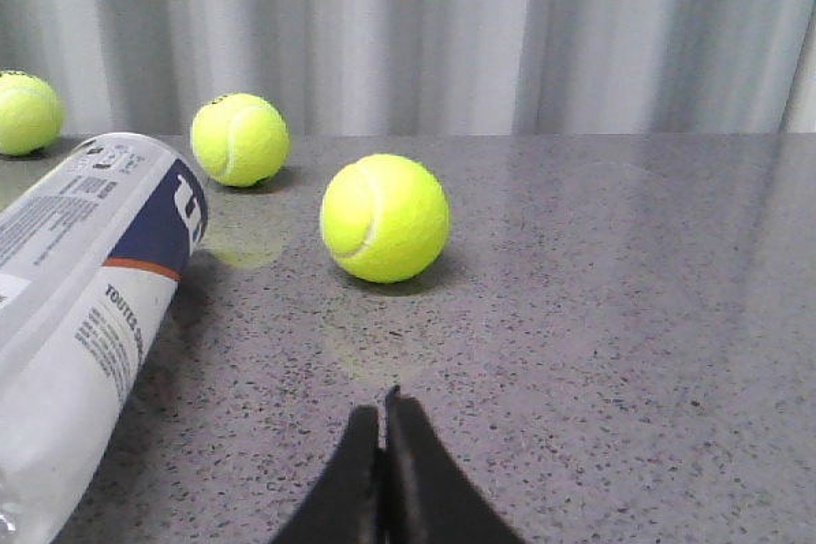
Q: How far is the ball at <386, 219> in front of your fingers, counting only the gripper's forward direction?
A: 8.2 inches
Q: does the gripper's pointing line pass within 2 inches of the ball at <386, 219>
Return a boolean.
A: True
